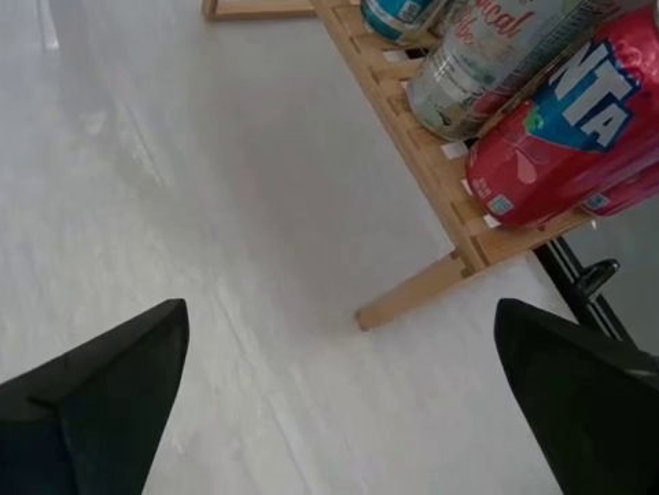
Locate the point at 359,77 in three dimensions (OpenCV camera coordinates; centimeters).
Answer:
(2.0, -11.8, 31.3)

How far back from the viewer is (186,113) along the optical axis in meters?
0.43

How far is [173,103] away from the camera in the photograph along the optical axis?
434mm

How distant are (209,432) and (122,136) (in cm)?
26.8

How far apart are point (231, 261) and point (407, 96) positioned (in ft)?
0.65

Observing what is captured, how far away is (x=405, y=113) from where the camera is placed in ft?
0.97

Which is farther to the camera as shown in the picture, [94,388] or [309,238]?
[309,238]

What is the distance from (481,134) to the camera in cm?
29.2

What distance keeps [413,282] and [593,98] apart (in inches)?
6.81

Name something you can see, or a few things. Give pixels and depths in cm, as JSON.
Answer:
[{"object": "red can", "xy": [581, 117], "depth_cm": 21.2}]

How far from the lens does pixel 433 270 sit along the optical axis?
0.32 meters

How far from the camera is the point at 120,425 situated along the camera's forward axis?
71 millimetres

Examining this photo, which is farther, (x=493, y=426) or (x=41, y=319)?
(x=493, y=426)

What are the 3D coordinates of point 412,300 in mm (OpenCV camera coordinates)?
(64, 41, 351)

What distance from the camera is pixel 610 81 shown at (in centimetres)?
19.8

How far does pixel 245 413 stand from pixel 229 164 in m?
0.23

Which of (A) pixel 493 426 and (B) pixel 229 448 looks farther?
(A) pixel 493 426

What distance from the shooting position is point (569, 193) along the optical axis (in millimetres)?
240
